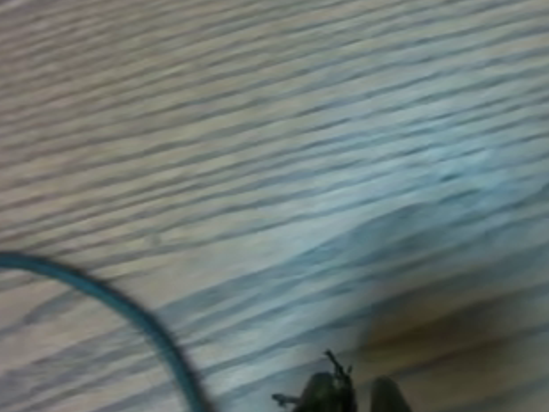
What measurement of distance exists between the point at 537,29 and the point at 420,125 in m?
0.038

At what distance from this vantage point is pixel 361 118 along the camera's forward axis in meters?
0.143

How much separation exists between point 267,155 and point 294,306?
0.038 m

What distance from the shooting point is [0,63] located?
0.558ft

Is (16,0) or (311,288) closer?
(311,288)

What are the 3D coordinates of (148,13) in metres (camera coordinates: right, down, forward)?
(-0.033, -0.052, 0.161)

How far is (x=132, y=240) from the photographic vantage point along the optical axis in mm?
153

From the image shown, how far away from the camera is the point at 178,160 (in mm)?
153

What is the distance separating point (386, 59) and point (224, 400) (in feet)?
0.305

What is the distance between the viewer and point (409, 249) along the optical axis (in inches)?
5.35

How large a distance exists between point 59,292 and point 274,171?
0.063m

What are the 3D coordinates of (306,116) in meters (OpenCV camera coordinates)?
(0.009, -0.023, 0.146)

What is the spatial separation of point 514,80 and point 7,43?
137 millimetres

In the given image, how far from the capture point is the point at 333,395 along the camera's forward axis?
0.084 meters

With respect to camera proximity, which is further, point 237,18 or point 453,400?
point 237,18

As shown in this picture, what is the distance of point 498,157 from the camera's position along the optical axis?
133 millimetres

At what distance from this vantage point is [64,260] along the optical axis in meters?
0.157

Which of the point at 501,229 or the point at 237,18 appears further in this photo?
the point at 237,18

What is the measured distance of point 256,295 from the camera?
0.471 feet

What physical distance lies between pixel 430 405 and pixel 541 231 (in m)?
0.048

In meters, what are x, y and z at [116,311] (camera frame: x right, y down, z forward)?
(-0.038, 0.026, 0.152)
